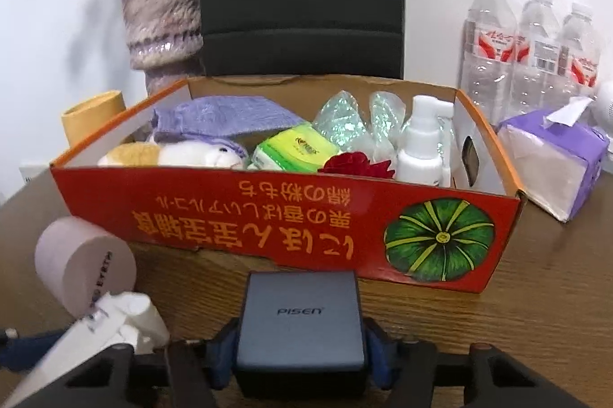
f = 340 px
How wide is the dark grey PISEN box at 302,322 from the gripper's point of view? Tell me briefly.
Around 46 mm, I'd say.

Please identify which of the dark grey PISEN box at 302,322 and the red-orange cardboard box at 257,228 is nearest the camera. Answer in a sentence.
The dark grey PISEN box is closest.

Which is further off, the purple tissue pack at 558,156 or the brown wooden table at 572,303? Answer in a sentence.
The purple tissue pack is more distant.

